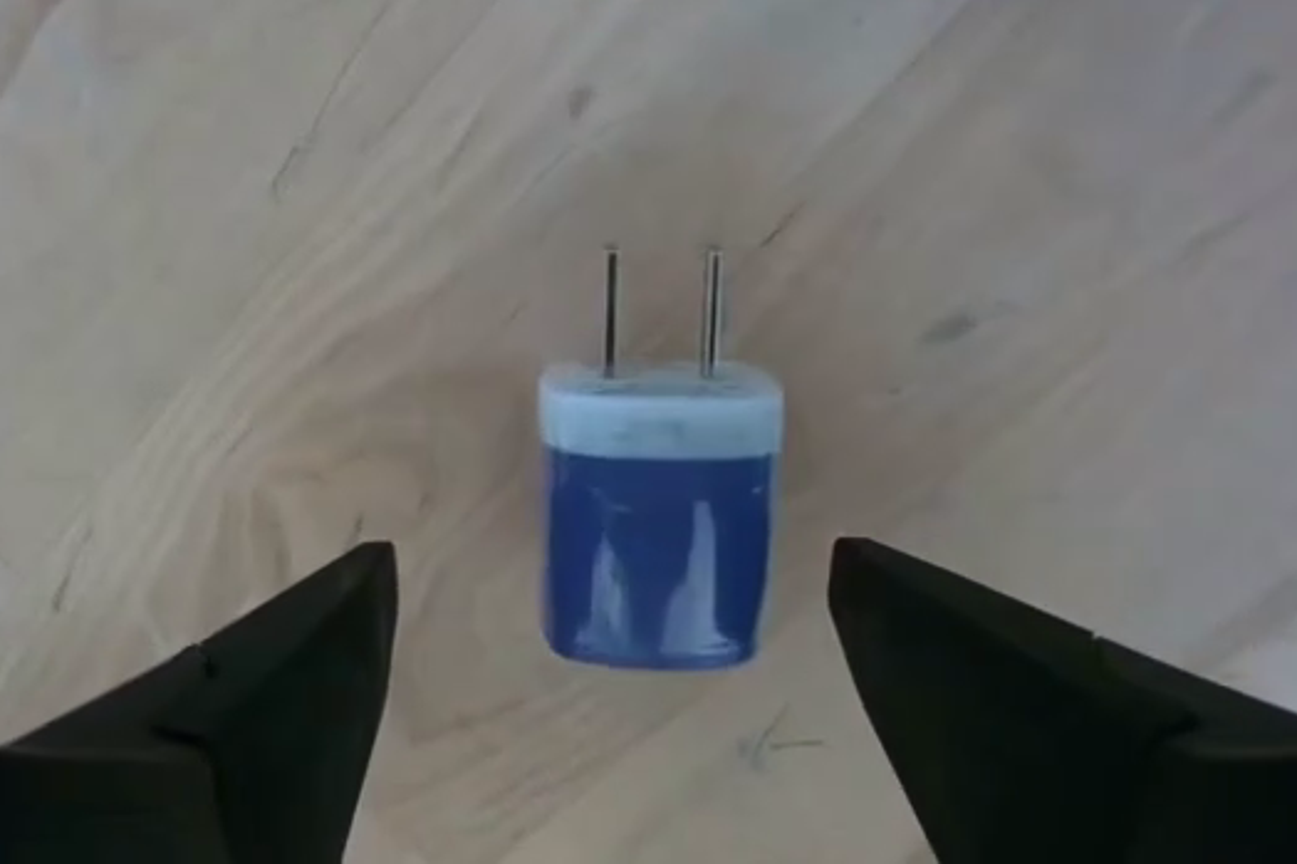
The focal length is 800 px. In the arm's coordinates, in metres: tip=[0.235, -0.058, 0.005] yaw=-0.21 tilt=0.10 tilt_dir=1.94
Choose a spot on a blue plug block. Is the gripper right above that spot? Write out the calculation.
Blue plug block: at (654, 540)
Spot straight below the gripper: (610, 566)
Error right in the picture: about 0.004 m
Error up in the picture: about 0.008 m
Picture right, in the arm's axes = (cos(yaw), sin(yaw)) = (cos(-0.21), sin(-0.21)) = (0.978, -0.208)
Picture up, in the arm's axes = (-sin(yaw), cos(yaw)) = (0.208, 0.978)
Move = error right * picture right + error up * picture up = 0.004 * (0.978, -0.208) + 0.008 * (0.208, 0.978) = (0.006, 0.007) m
New position = tip + move = (0.235, -0.058) + (0.006, 0.007) = (0.241, -0.051) m
Length of the move = sqrt(0.006^2 + 0.007^2) = 0.009 m
Lined up (within 0.02 m)? 0.009 < 0.02, so yes
